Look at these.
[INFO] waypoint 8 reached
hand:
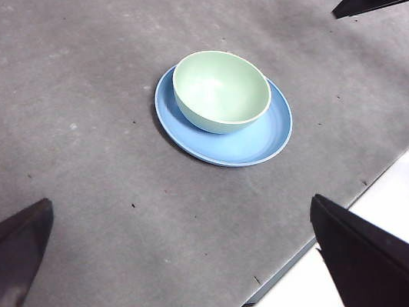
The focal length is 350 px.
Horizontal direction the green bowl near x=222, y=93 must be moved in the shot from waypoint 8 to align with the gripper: left.
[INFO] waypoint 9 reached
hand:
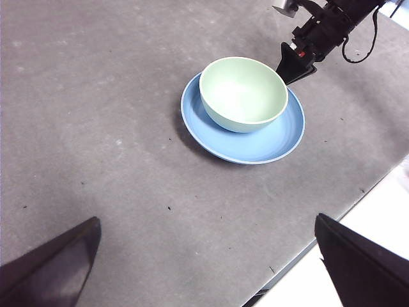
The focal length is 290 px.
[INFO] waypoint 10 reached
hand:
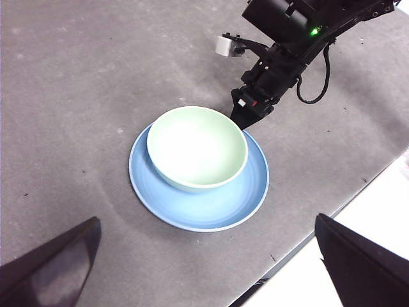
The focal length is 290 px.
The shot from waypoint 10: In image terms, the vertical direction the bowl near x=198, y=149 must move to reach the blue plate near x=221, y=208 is down.
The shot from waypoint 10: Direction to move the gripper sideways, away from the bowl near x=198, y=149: right.
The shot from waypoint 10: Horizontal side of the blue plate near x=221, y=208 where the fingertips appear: left
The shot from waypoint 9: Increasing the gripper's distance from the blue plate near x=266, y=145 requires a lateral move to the left.
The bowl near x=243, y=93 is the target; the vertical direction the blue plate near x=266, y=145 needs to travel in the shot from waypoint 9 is up.
